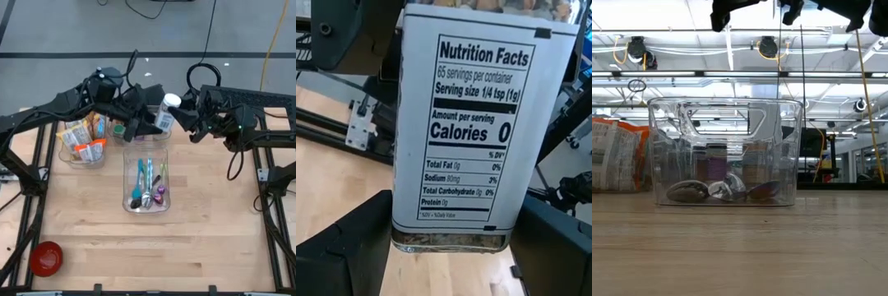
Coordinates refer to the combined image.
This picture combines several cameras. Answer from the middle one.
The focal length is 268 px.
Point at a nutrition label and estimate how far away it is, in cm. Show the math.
Location: (476, 123)
Edge pixels: (461, 220), (487, 39)
Size in the image = √((487 − 461)² + (220 − 39)²) = 183 px
Physical size ≈ 5.5 cm
Distance from the camera = focal length × physical size ÷ size in the image = 268 × 5.5 ÷ 183 = 8.1 cm
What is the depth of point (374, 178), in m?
0.61
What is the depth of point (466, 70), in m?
0.07
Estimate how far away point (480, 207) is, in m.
0.09
